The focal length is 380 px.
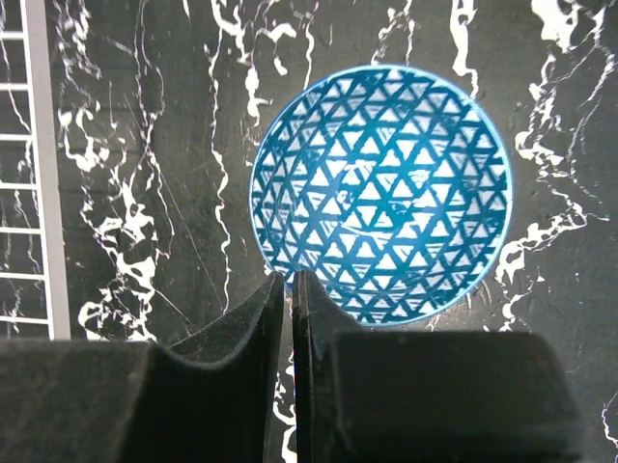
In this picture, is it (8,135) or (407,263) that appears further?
(8,135)

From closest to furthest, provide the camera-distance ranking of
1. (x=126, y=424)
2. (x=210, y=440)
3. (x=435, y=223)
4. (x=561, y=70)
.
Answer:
1. (x=126, y=424)
2. (x=210, y=440)
3. (x=435, y=223)
4. (x=561, y=70)

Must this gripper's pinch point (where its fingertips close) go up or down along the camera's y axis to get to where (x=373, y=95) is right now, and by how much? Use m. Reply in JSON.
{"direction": "up", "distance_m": 0.083}

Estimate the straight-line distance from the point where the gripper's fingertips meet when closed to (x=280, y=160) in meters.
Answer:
0.066

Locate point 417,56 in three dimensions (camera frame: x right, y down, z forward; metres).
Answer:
(0.065, -0.108, 0.227)

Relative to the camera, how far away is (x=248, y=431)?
76 mm

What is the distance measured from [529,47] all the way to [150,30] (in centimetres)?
23.2

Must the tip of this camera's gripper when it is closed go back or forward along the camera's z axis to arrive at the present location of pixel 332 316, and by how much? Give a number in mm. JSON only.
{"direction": "back", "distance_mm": 56}

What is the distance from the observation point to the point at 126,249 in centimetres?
25.9

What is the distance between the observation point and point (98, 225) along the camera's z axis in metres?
0.258

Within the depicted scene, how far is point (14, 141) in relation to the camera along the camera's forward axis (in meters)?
0.254

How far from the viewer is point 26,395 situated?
3.0cm

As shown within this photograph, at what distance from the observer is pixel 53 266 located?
0.208m

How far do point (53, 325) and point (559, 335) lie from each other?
1.012ft

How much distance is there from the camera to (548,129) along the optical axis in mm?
227

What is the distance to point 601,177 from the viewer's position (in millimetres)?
229

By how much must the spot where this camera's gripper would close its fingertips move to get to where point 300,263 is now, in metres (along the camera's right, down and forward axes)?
(0.004, -0.002, 0.047)

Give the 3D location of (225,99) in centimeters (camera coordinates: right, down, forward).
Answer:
(-5.3, -8.6, 24.0)

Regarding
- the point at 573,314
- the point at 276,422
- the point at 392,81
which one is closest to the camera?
the point at 392,81

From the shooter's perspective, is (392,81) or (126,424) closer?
(126,424)

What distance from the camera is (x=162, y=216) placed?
0.254 m

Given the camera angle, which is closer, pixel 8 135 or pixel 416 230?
pixel 416 230

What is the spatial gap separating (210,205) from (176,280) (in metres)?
0.057

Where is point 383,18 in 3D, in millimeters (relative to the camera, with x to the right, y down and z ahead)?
(44, -130, 226)

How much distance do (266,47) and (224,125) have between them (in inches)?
2.14

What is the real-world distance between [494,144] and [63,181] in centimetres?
26.4

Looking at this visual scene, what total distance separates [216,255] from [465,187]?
0.159 m
